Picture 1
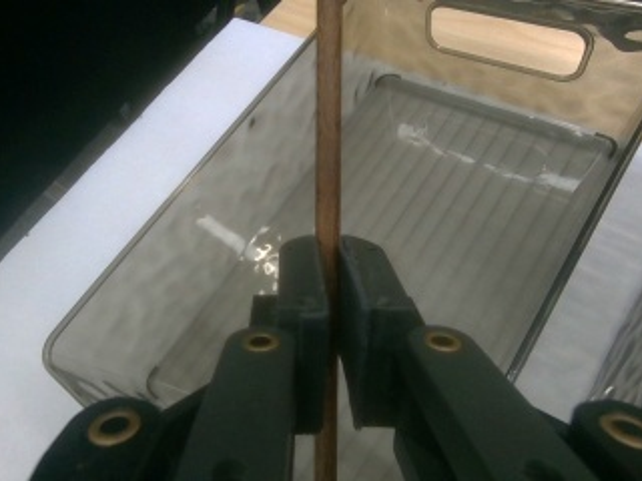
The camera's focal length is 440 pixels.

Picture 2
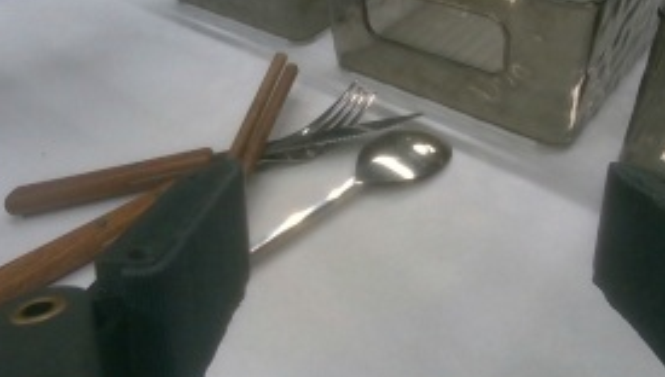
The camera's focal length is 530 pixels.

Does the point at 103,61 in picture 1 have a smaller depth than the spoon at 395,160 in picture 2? no
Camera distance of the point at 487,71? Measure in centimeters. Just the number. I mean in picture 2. 24.3
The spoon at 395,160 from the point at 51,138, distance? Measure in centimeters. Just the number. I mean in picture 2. 20.0
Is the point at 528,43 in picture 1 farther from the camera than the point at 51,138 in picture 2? no
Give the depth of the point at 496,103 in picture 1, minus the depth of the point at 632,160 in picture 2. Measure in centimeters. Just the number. 5.6
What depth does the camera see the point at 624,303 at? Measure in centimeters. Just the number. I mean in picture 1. 21.1
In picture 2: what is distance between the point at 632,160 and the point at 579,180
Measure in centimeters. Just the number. 2.4
